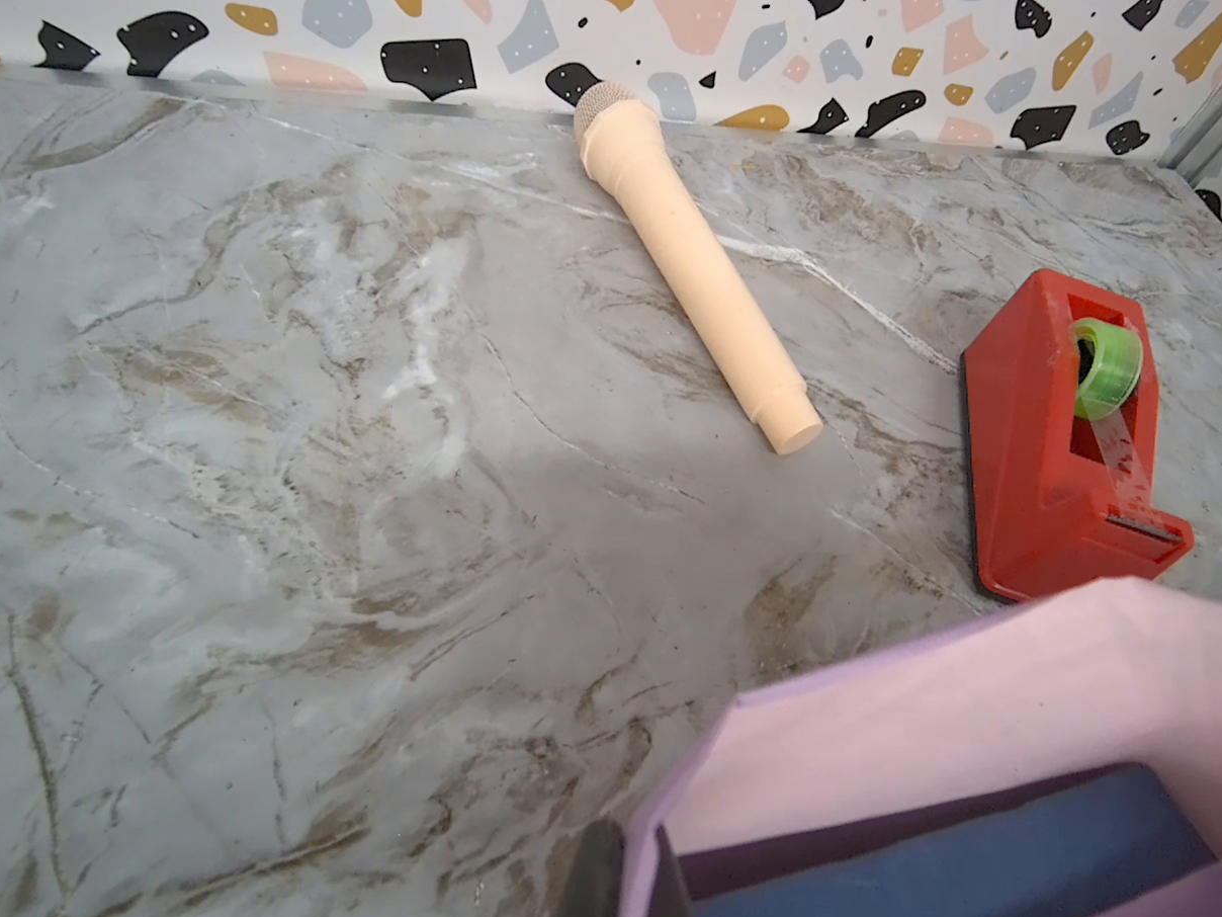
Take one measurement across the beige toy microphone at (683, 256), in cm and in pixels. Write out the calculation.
Physical size ≈ 22.8 cm
Edges: (591, 88), (791, 453)
Size in pixels = sqrt((791 - 591)^2 + (453 - 88)^2) = 416 px
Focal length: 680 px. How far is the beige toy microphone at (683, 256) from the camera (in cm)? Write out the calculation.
Distance = focal length * physical size / size in pixels = 680 * 22.8 / 416 = 37.3 cm
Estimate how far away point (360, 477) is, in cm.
28.1
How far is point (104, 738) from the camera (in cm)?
21.6
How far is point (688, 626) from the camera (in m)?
0.277
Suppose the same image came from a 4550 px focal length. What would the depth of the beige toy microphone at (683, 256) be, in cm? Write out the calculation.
Distance = focal length * physical size / size in pixels = 4550 * 22.8 / 416 = 249.4 cm
